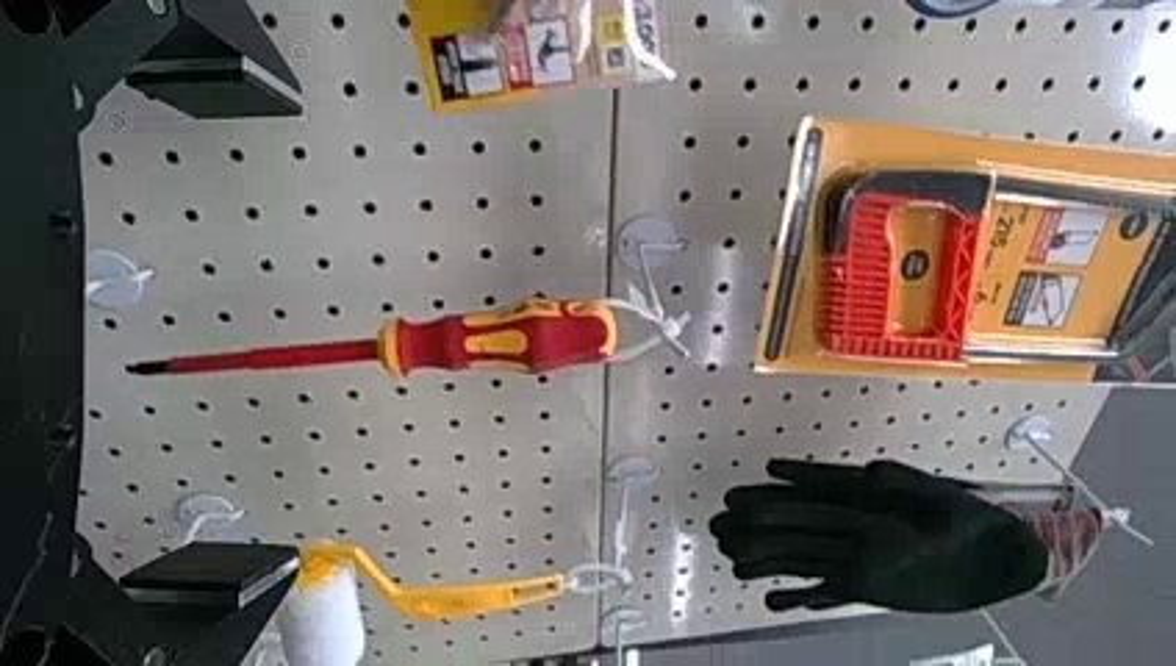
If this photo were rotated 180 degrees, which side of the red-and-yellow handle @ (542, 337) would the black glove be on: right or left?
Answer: left
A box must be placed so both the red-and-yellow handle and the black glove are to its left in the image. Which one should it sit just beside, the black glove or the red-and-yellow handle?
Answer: the black glove
